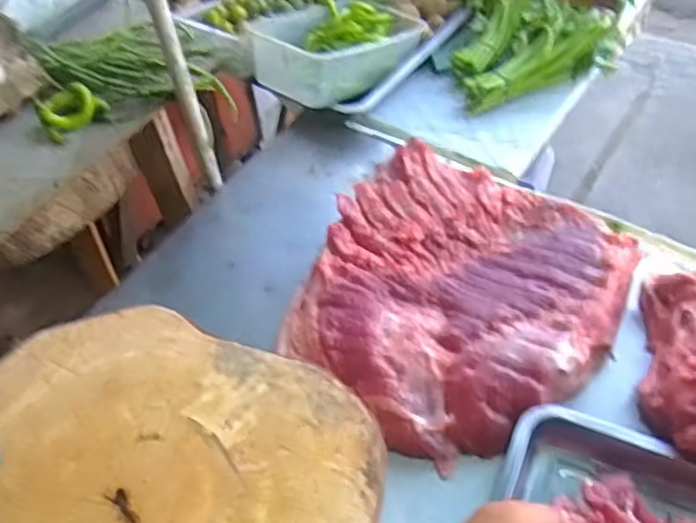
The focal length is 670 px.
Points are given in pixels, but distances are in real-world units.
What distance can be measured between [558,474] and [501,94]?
1.769 ft

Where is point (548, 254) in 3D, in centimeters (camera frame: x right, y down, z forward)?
(22.7, -0.8, 75.2)

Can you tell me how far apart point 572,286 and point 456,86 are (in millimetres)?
434

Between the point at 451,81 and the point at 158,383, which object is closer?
the point at 158,383

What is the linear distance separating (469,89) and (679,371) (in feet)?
1.672

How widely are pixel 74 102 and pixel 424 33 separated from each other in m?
0.520

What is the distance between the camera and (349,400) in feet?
2.062

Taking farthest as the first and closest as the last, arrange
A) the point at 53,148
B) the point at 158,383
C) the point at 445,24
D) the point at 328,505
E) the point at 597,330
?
the point at 445,24 > the point at 53,148 > the point at 597,330 > the point at 158,383 > the point at 328,505

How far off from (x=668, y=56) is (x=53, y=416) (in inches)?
93.27

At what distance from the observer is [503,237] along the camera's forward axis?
77.7 centimetres

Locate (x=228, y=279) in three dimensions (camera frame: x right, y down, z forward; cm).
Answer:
(-14.9, 2.3, 83.6)

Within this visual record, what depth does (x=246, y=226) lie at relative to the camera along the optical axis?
2.883 ft

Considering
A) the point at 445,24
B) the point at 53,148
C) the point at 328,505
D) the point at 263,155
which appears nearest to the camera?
the point at 328,505

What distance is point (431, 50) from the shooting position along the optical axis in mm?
1032

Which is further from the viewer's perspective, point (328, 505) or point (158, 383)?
point (158, 383)

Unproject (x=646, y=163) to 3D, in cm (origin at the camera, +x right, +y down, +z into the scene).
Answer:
(87.8, -28.8, 195.4)

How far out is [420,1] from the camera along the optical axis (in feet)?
3.649

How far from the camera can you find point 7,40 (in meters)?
0.776

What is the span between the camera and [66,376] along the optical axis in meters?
0.655

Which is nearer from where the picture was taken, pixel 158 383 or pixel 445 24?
pixel 158 383

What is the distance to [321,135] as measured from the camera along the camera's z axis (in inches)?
38.53

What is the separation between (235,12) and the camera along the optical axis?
1.017m

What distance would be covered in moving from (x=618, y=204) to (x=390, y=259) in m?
1.388
